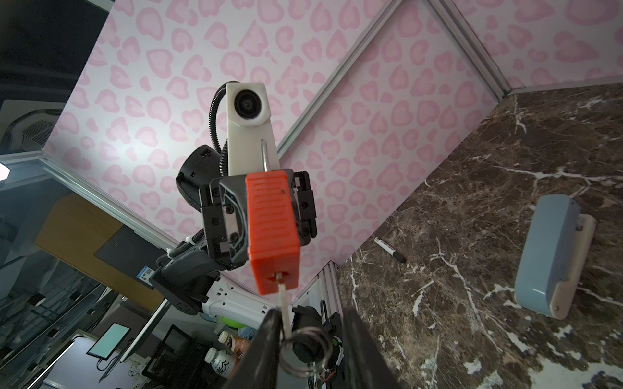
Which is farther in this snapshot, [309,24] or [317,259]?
[317,259]

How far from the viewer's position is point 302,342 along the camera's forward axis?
44.2cm

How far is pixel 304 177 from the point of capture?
8.67 inches

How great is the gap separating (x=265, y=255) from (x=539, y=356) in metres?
0.393

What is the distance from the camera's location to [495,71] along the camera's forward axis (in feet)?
1.993

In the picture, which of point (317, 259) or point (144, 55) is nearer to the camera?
point (144, 55)

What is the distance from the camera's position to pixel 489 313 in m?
0.338

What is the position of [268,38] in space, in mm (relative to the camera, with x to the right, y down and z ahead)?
(-114, -404, 599)

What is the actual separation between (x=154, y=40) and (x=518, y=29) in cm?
89.6

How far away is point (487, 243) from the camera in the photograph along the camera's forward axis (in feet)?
1.326

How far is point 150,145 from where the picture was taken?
66.9cm

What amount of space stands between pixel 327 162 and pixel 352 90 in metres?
0.214

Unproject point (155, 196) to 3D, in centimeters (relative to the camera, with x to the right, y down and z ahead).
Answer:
(-50.6, 0.4, 71.6)

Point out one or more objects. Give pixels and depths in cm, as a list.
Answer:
- marker (390, 250): 58.0 cm

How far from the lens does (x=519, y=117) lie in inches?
20.45

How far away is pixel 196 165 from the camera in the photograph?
10.04 inches

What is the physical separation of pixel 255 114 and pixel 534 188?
503mm

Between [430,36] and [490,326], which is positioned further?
[430,36]
